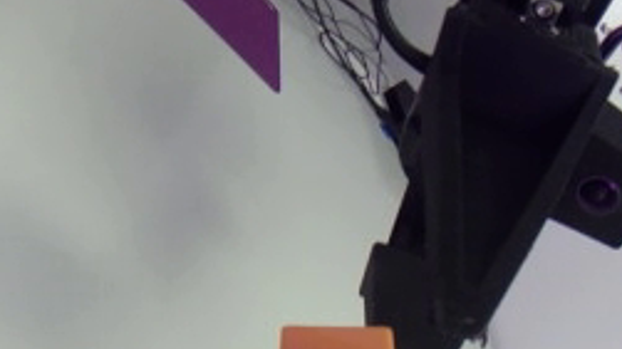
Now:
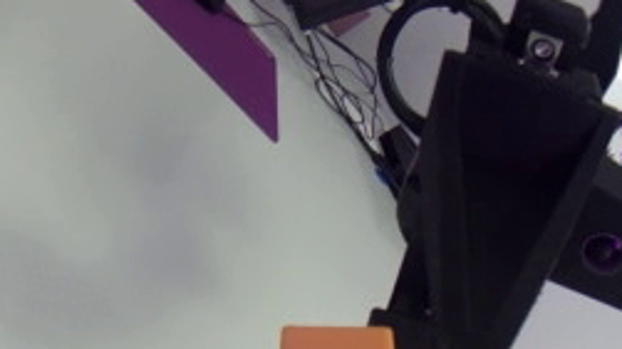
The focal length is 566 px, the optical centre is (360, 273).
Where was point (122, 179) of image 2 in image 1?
[121, 130]
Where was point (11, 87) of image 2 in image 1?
[5, 39]
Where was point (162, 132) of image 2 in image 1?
[162, 83]
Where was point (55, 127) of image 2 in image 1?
[52, 78]
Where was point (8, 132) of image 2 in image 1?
[3, 83]
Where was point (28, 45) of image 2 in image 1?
out of view
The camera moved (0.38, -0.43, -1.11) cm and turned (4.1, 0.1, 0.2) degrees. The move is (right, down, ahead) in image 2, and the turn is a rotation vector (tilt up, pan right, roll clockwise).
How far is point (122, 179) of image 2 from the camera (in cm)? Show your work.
In image 1: (121, 130)
Lens distortion: too large to triangulate
Estimated depth ≈ 33.2 cm
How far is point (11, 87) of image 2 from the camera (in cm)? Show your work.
In image 1: (5, 39)
Lens distortion: too large to triangulate
Estimated depth ≈ 26.8 cm
